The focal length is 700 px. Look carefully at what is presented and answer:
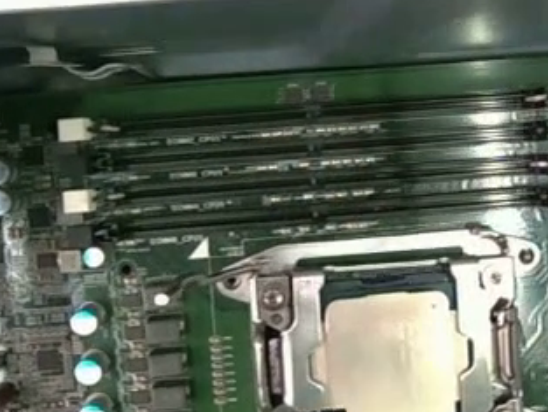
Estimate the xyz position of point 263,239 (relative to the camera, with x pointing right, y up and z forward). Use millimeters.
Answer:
(-3, -10, 217)

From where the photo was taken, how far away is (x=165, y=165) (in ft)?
0.696

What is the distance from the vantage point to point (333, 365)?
0.703 feet

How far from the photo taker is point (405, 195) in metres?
0.217

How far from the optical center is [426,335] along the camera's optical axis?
21.5 centimetres

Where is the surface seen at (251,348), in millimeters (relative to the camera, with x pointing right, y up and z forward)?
(-7, -44, 220)

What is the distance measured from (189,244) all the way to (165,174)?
23 millimetres

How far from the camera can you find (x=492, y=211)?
0.721 feet

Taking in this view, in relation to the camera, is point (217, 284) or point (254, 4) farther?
point (217, 284)

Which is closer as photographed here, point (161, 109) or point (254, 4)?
point (254, 4)

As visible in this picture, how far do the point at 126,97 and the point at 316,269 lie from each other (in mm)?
78

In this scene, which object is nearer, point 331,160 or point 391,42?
point 391,42

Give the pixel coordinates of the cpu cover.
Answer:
[274, 349]

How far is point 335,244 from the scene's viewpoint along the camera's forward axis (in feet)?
0.713

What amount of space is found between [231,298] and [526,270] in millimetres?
94

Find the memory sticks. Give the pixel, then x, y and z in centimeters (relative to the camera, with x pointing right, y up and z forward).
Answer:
(314, 167), at (1.2, 1.2, 21.5)

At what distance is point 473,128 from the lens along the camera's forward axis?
21.7cm

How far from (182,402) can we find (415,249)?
85mm

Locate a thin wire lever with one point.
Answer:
[223, 272]

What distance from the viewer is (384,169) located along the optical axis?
0.216 m
